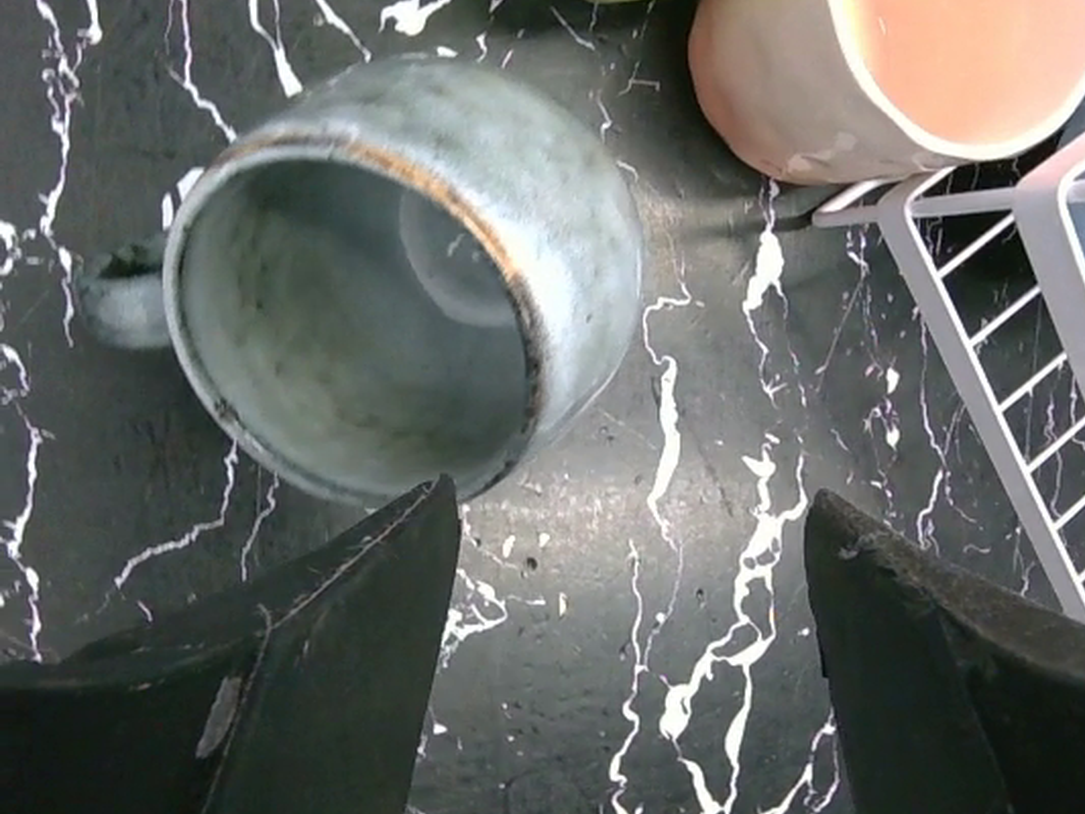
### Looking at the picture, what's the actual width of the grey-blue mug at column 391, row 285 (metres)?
0.102

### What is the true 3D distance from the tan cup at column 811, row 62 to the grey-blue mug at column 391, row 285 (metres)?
0.129

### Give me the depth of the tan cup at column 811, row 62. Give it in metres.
0.190

